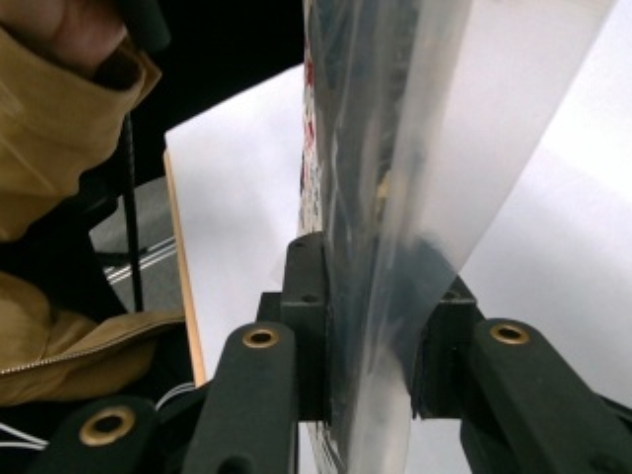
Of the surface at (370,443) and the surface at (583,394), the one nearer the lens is the surface at (583,394).
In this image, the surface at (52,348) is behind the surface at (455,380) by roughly 11in.
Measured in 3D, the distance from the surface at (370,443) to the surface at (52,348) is 14in.
